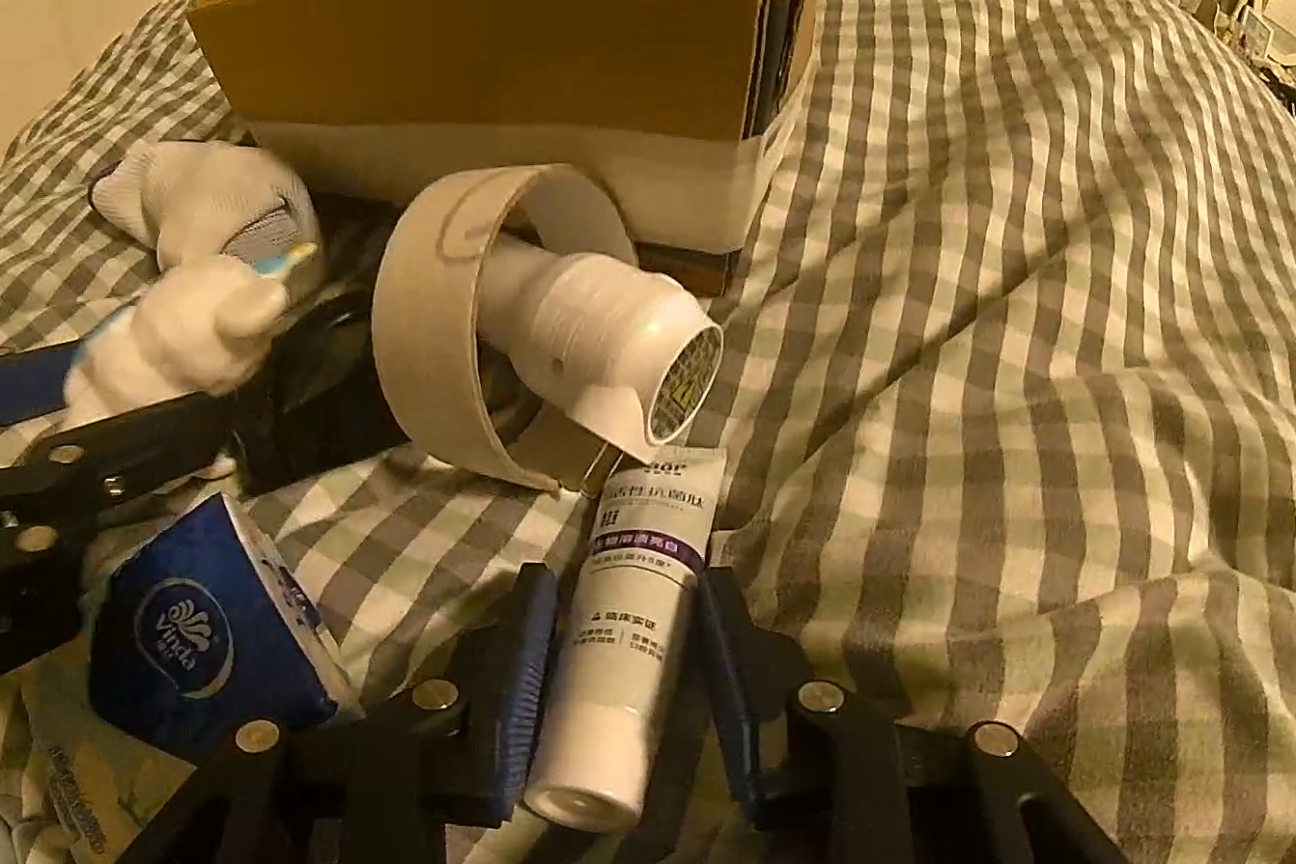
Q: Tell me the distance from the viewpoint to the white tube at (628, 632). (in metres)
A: Approximately 0.099 m.
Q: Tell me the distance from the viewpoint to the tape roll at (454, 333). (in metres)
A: Approximately 0.110 m.
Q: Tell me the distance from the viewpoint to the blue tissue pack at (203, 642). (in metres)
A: Approximately 0.081 m.
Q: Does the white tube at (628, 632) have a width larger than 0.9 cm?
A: yep
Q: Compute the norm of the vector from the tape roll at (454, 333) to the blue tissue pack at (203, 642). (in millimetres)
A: That's roughly 76 mm.
